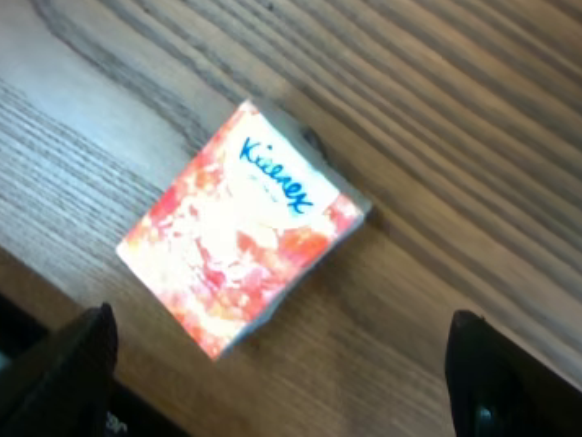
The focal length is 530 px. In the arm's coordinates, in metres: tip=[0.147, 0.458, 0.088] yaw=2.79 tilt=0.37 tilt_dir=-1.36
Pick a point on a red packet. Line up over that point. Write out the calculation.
Red packet: pixel (258, 207)
Spot straight below the gripper: (328, 228)
Error right in the image: about -0.022 m
Error up in the image: about 0.006 m
Image right, in the arm's axes = (cos(yaw), sin(yaw)) = (cos(2.79), sin(2.79)) = (-0.939, 0.344)
Image up, in the arm's axes = (-sin(yaw), cos(yaw)) = (-0.344, -0.939)
Move = error right * image right + error up * image up = -0.022 * (-0.939, 0.344) + 0.006 * (-0.344, -0.939) = (0.019, -0.013) m
Target = tip + move = (0.147, 0.458) + (0.019, -0.013) = (0.166, 0.445) m
Distance to move = sqrt(0.019^2 + (-0.013)^2) = 0.023 m
Lined up already (within 0.02 m)? 0.023 >= 0.02, so no
